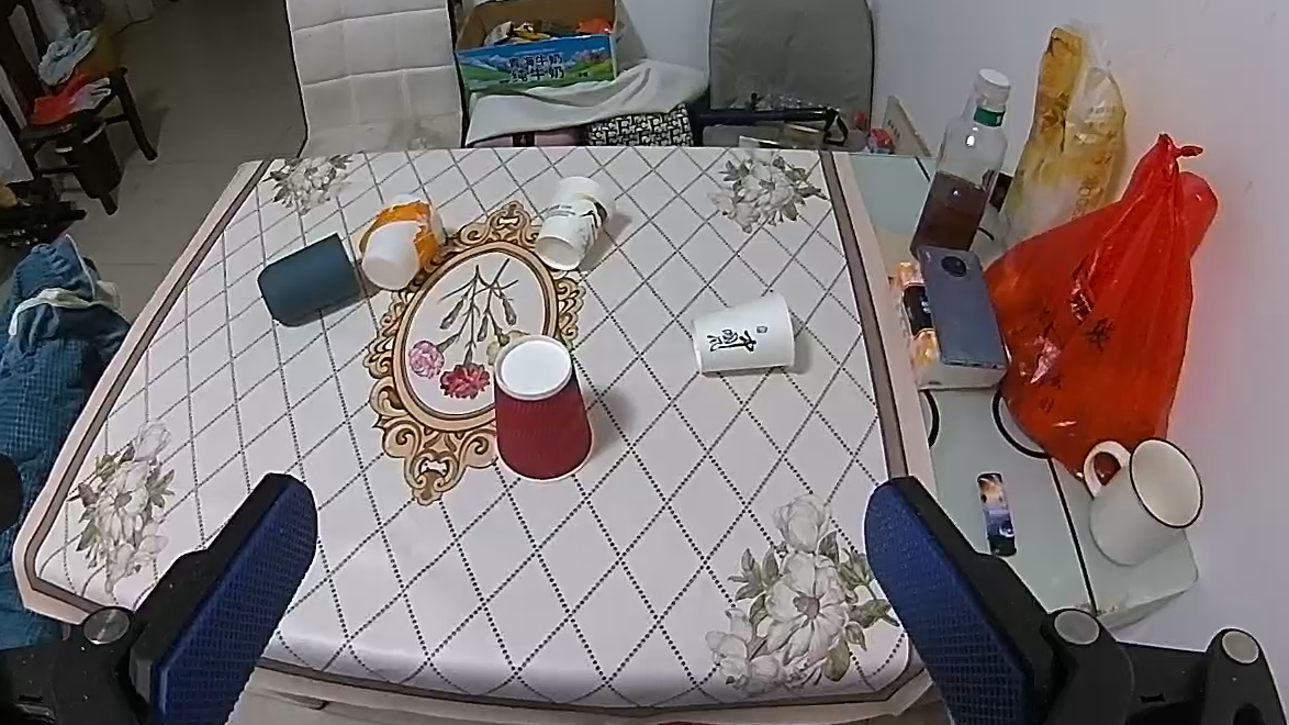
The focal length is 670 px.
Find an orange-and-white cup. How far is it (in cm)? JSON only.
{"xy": [398, 240], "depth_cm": 67.4}
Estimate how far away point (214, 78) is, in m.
2.765
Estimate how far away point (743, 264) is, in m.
0.713
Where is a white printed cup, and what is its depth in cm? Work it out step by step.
Pixel: (744, 334)
Edge pixels: (692, 338), (795, 332)
Size in pixels = √((795 − 692)² + (338 − 332)²) = 103 px
Real size ≈ 9.1 cm
Distance = focal length × real size ÷ size in pixels = 670 × 9.1 ÷ 103 = 59.2 cm
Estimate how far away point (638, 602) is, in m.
0.455
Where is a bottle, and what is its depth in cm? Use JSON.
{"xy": [962, 178], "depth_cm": 62.2}
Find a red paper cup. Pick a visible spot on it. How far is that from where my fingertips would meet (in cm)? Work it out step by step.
Where the fingertips would meet: pixel (592, 471), depth ≈ 12.9 cm
Red paper cup: pixel (542, 410), depth ≈ 48.0 cm
Forward = object depth − fingertip depth = 48.0 − 12.9 = 35.1 cm
Right of the fingertips ≈ -3.3 cm
Down from the fingertips ≈ 5.3 cm
Straight-line distance = √(forward² + right² + down²) = √(35.1² + (-3.3)² + 5.3²) = 35.7 cm
